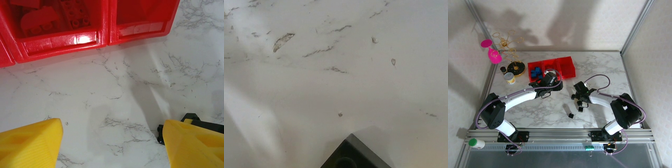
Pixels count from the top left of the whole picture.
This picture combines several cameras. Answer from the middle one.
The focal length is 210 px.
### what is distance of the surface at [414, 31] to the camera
Approx. 100 mm.

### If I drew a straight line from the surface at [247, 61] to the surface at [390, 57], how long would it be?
Approx. 78 mm.

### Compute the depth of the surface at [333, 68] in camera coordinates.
Approx. 108 mm.

